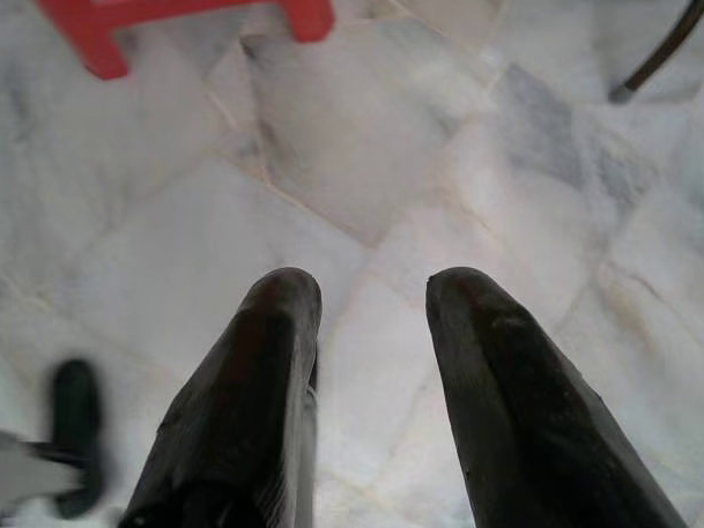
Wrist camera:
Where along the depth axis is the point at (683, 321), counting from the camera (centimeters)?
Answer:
Approximately 67.7 centimeters.
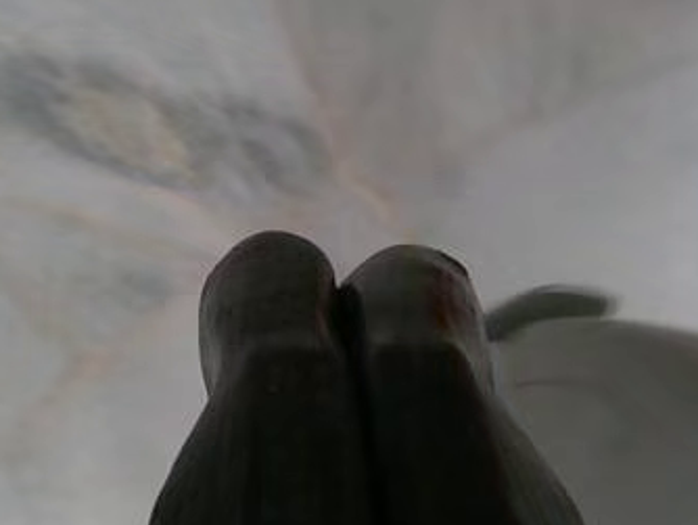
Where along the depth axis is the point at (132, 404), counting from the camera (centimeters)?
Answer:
Approximately 63.9 centimeters.
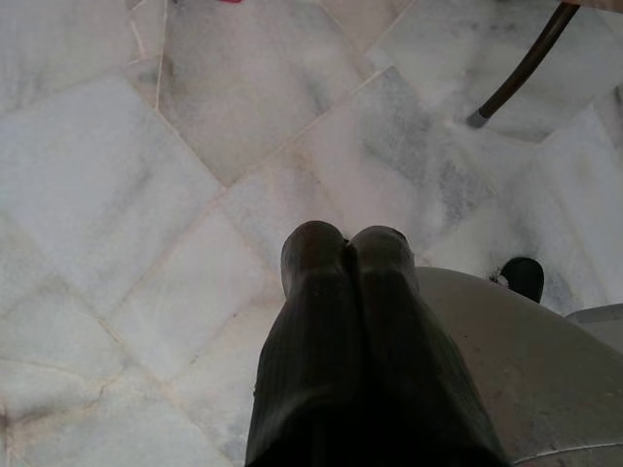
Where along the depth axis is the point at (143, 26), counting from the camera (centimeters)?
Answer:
Approximately 63.4 centimeters.
